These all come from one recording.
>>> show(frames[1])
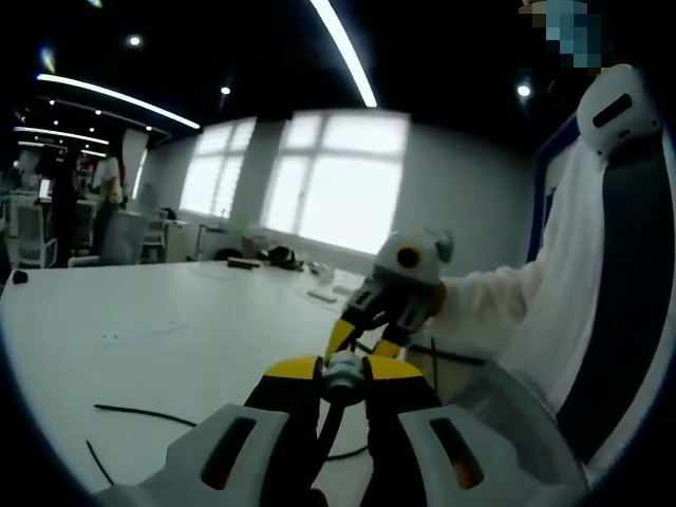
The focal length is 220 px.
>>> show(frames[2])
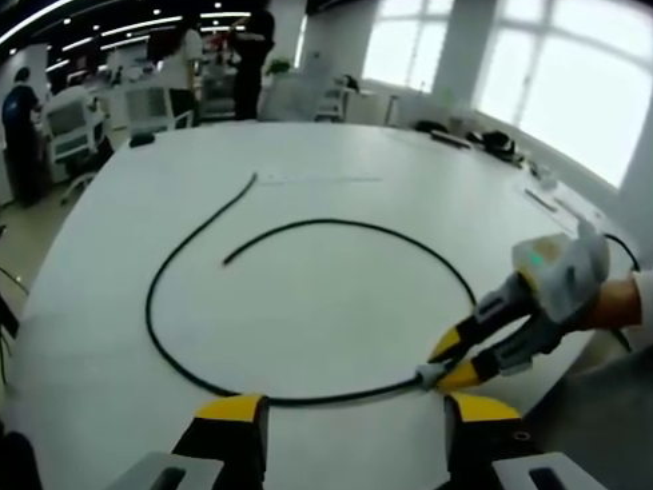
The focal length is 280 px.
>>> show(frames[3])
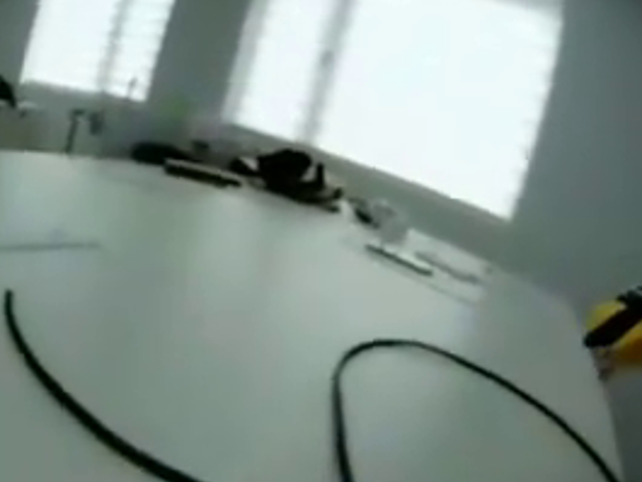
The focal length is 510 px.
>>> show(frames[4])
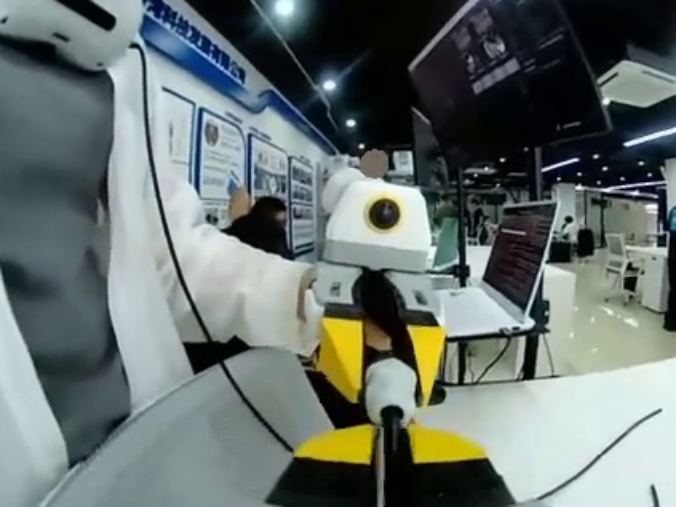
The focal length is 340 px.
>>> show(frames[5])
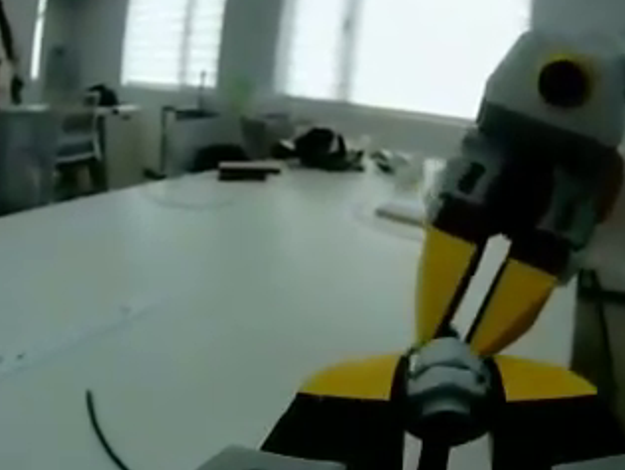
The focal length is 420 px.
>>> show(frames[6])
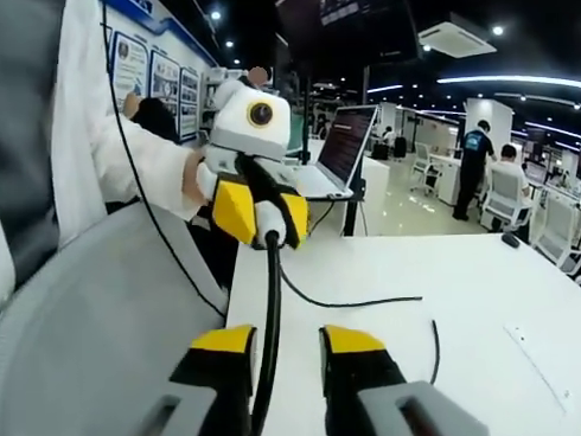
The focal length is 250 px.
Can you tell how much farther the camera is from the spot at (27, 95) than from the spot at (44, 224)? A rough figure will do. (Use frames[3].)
10ft
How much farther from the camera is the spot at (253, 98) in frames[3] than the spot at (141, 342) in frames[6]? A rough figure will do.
9ft
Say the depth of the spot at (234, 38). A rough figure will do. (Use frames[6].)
12ft
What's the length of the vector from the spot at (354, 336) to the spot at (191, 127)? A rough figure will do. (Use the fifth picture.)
4ft
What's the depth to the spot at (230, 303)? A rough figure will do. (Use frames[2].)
1ft
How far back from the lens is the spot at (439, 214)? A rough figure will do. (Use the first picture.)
7ft
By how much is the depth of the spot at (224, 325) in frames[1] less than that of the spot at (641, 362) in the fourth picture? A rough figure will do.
4ft
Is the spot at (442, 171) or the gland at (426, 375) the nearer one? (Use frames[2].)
The gland at (426, 375)
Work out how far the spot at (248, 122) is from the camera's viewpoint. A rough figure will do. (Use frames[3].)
9ft
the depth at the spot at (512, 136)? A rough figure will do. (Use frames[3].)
8ft
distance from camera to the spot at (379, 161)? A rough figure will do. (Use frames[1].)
8ft
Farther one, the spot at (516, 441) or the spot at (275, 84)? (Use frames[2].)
The spot at (275, 84)
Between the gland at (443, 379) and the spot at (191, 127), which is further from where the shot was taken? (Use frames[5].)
The spot at (191, 127)
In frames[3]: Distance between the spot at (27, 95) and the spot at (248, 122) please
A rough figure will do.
7ft
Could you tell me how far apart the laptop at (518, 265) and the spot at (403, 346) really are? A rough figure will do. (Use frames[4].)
2ft
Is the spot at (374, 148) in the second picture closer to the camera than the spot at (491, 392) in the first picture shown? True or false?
False
